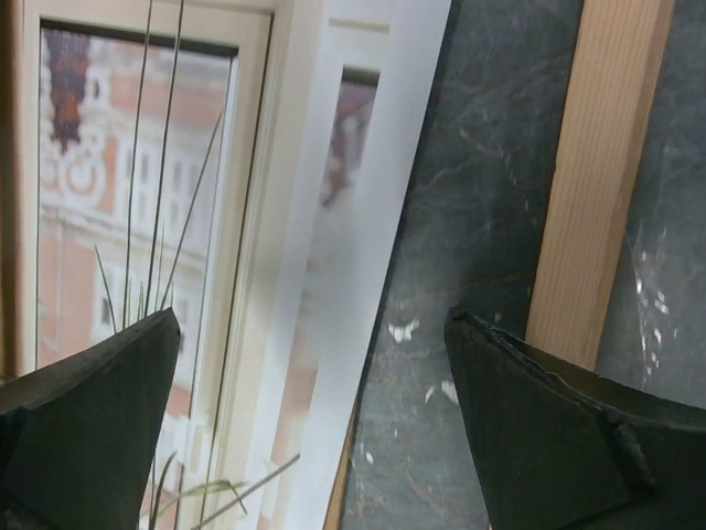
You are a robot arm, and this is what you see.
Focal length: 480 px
Give a pixel on a frame rail, and its distance along the optical axis in mm. If something is missing from the image, reply skip.
x=601, y=177, 123 millimeters
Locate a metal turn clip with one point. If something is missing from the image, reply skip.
skip
